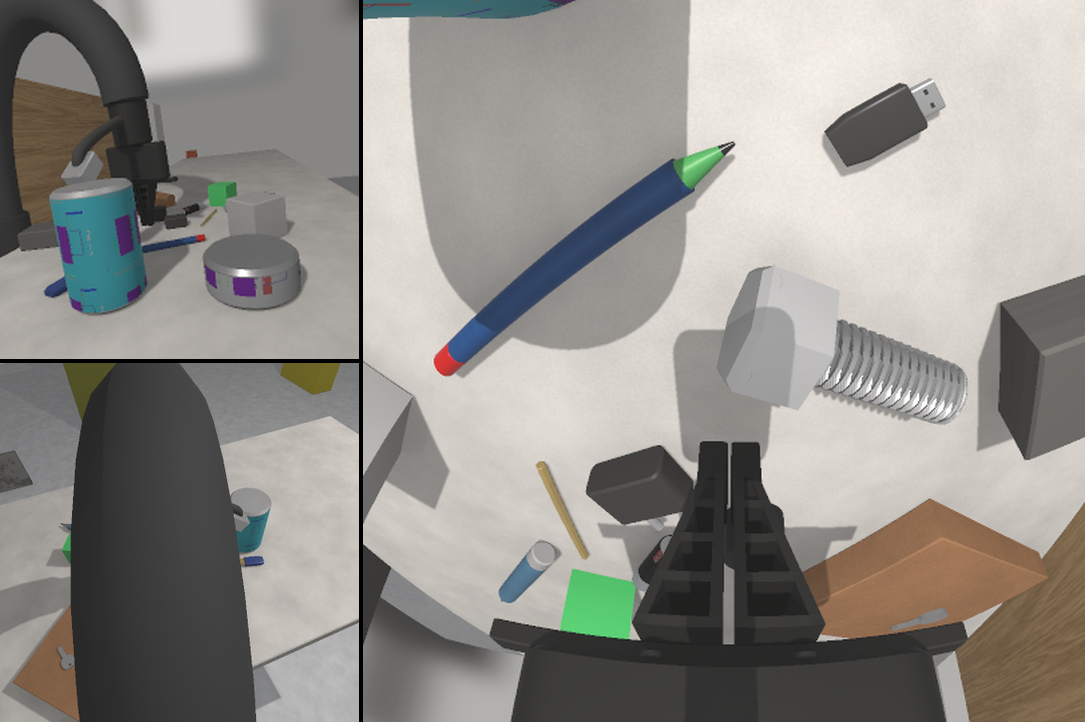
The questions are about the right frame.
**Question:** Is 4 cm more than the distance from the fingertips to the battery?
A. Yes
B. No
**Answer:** B

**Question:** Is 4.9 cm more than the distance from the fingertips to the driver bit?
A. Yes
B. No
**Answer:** B

